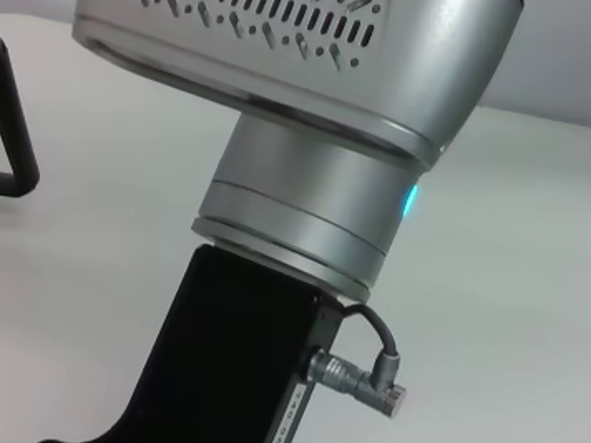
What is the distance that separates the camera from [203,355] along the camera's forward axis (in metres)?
0.259

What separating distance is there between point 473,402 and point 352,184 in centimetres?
24.5

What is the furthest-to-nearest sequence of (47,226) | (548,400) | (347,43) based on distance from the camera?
1. (47,226)
2. (548,400)
3. (347,43)

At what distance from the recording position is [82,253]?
53.4 centimetres

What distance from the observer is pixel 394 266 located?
0.572 m

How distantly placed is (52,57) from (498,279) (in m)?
0.401

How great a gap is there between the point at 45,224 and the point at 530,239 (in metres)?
0.292

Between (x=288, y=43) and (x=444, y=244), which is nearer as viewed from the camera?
(x=288, y=43)

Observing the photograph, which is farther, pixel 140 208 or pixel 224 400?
pixel 140 208

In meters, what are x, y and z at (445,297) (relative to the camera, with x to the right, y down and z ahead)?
(0.082, 0.042, 0.550)

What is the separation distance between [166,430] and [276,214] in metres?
0.063

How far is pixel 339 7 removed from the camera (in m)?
0.233

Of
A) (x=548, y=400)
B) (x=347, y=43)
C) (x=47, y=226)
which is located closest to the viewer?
(x=347, y=43)

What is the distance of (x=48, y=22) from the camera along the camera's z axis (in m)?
0.857

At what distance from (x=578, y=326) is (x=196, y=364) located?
0.336 m

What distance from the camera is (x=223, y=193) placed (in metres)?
0.261

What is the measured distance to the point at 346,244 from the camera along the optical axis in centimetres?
25.5

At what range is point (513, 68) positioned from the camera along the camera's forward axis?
32.93 inches

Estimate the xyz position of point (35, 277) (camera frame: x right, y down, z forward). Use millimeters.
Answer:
(-129, 28, 507)

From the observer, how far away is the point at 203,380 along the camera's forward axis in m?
0.259

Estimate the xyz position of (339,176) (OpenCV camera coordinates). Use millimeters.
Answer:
(11, -11, 252)

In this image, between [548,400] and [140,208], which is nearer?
[548,400]

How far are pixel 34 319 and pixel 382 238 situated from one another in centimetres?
26.0
